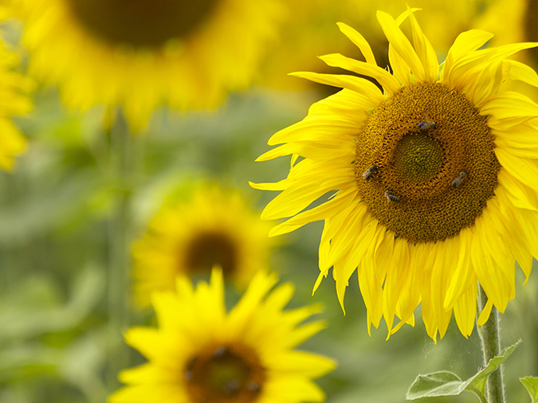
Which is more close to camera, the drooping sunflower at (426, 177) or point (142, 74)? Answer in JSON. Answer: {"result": "drooping sunflower at (426, 177)"}
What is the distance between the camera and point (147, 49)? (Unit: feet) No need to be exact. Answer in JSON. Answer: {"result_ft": 5}
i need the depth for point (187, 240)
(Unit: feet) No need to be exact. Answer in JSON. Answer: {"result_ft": 5}
